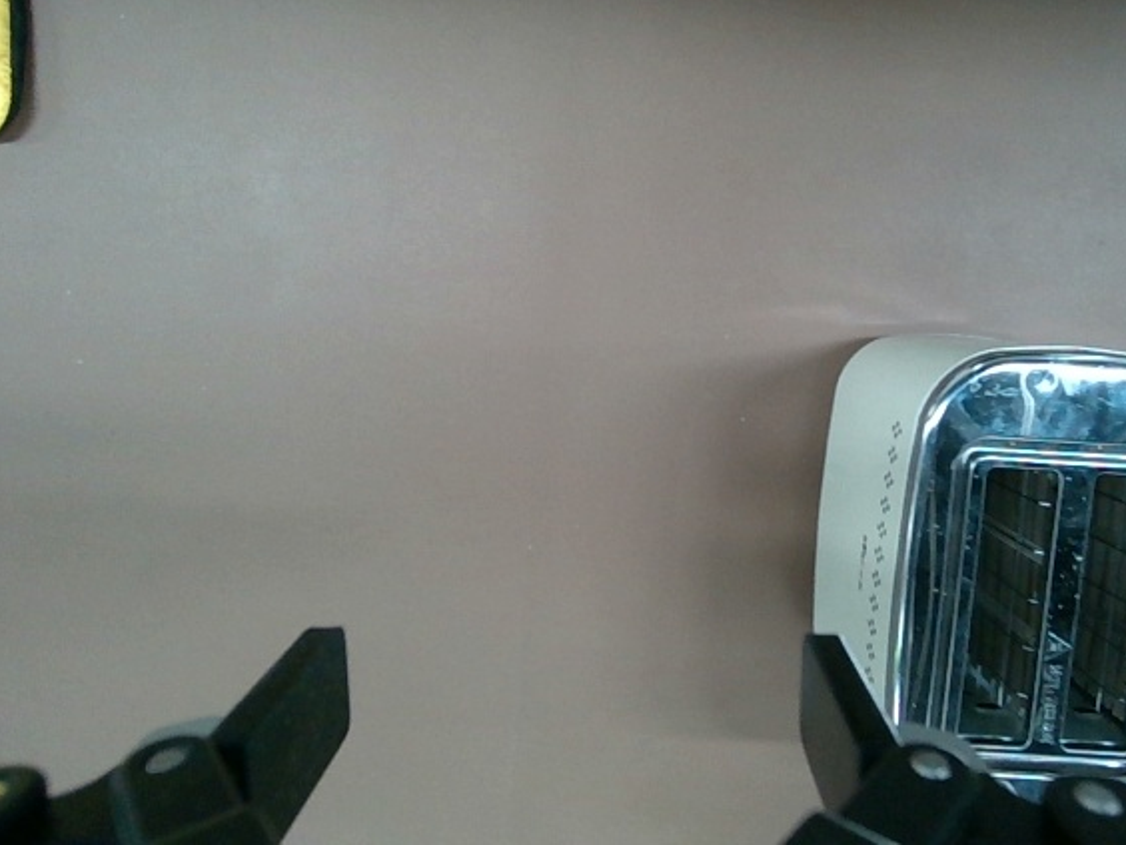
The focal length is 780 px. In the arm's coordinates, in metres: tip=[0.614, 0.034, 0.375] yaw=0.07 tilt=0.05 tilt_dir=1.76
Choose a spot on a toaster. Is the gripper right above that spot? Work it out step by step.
Toaster: pixel (1023, 496)
Spot straight below the gripper: (615, 420)
Offset right in the image ≈ 0.206 m
Offset up in the image ≈ -0.019 m
Image right, in the arm's axes = (cos(yaw), sin(yaw)) = (cos(0.07), sin(0.07)) = (0.998, 0.070)
Image up, in the arm's axes = (-sin(yaw), cos(yaw)) = (-0.070, 0.998)
Move = offset right × image right + offset up × image up = 0.206 × (0.998, 0.070) + (-0.019) × (-0.070, 0.998) = (0.207, -0.005) m
Target = tip + move = (0.614, 0.034) + (0.207, -0.005) = (0.821, 0.029) m
Distance to move = √(0.207² + (-0.005)²) = 0.207 m
Lined up (within 0.02 m)? 0.207 ≥ 0.02, so no
